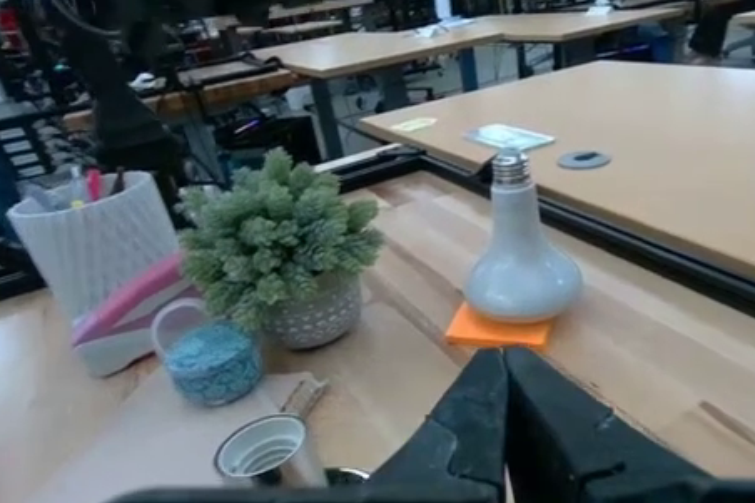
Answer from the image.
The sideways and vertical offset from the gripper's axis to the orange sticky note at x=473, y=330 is 0.1in to the right and 4.9in down.
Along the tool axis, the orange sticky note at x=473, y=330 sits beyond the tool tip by 11.1in.
